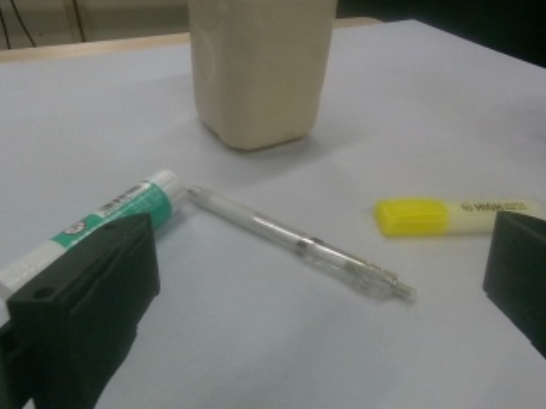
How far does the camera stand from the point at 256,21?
0.706 ft

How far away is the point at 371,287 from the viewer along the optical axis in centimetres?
19.2

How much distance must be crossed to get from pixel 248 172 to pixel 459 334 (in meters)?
0.160

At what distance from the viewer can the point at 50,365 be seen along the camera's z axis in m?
0.062

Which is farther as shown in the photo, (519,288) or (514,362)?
(514,362)

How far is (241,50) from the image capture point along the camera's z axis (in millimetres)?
225

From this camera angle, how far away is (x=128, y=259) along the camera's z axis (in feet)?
0.258

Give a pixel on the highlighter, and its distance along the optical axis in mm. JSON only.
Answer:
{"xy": [456, 215], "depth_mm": 224}

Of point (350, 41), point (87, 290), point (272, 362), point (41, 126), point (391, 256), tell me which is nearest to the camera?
point (87, 290)

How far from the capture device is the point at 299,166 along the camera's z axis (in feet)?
0.887

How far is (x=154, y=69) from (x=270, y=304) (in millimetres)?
297

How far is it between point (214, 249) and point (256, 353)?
0.208 feet

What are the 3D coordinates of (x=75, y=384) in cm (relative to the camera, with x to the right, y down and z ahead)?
(-3.3, 3.0, 6.3)

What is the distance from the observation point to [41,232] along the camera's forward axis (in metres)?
0.200

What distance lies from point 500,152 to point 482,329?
202 millimetres

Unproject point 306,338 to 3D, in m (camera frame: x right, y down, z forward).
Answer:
(0.015, 0.061, 0.167)

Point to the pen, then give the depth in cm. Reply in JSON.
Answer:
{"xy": [299, 244], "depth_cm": 20.4}

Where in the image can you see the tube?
[92,225]

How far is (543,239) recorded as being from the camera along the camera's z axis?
0.069m

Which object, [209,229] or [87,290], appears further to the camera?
[209,229]
